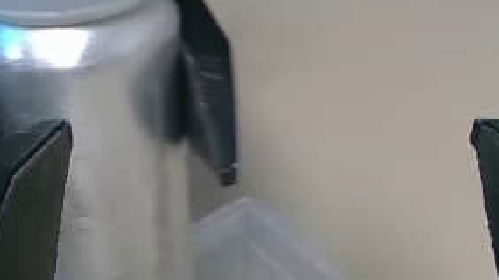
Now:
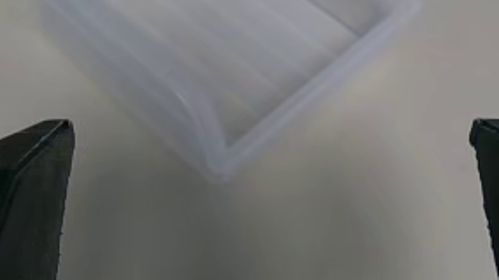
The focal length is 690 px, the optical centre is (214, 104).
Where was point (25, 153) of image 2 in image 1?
on the gripper
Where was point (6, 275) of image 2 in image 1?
on the gripper
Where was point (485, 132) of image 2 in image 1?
on the gripper
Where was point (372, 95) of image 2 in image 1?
out of view
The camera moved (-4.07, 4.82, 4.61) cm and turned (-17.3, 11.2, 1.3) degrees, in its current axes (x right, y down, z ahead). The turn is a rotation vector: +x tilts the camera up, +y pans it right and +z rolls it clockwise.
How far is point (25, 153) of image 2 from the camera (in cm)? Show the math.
Same point in image 1: it moves with the camera, so can't triangulate
Depth ≈ 10.5 cm
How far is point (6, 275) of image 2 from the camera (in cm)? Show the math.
Same point in image 1: it moves with the camera, so can't triangulate
Depth ≈ 8.8 cm
